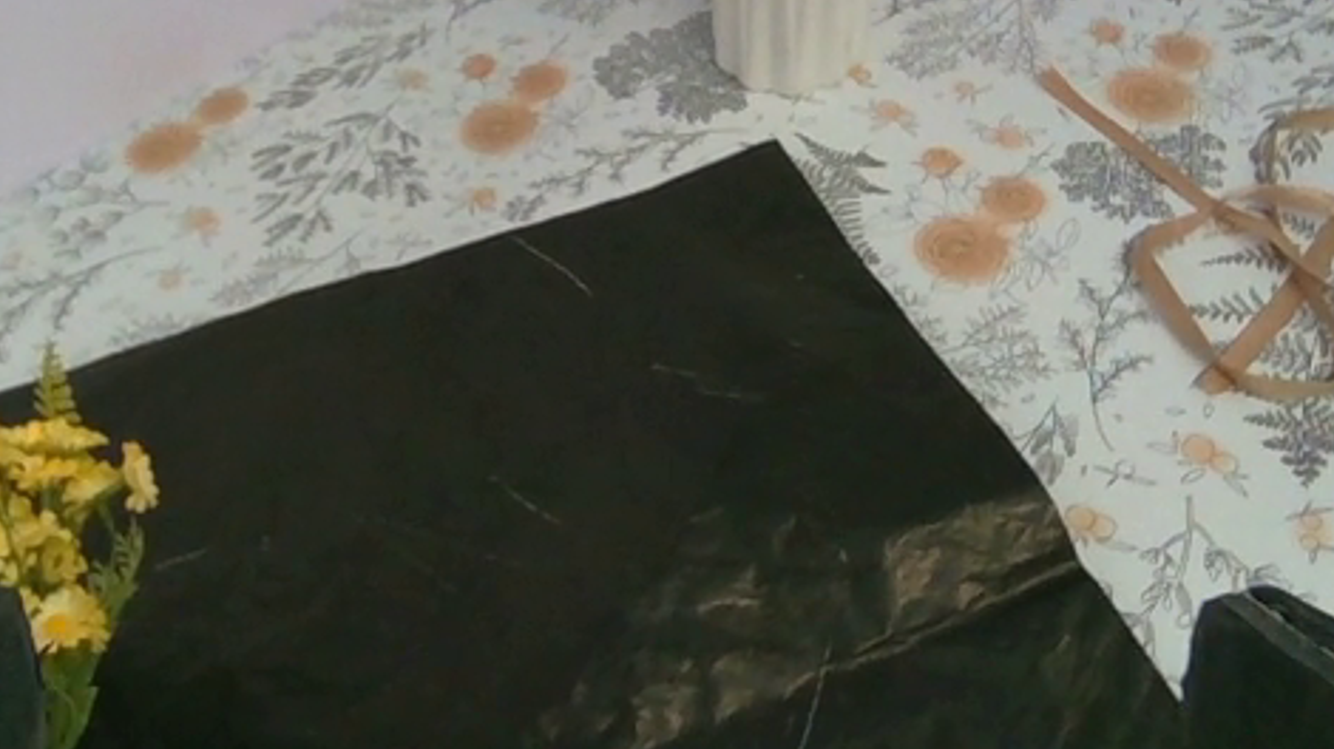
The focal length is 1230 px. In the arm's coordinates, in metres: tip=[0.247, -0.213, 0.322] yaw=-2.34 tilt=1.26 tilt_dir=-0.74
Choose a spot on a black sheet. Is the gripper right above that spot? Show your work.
Black sheet: at (625, 611)
Spot straight below the gripper: below the picture
Error right in the picture ≈ -0.027 m
Error up in the picture ≈ 0.174 m
Picture right, in the arm's axes = (cos(yaw), sin(yaw)) = (cos(-2.34), sin(-2.34)) = (-0.696, -0.718)
Picture up, in the arm's axes = (-sin(yaw), cos(yaw)) = (0.718, -0.696)
Move = error right * picture right + error up * picture up = -0.027 * (-0.696, -0.718) + 0.174 * (0.718, -0.696) = (0.144, -0.102) m
Goal = tip + move = (0.247, -0.213) + (0.144, -0.102) = (0.391, -0.315) m
Distance to move = sqrt(0.144^2 + (-0.102)^2) = 0.176 m
Lined up (within 0.02 m)? 0.176 >= 0.02, so no
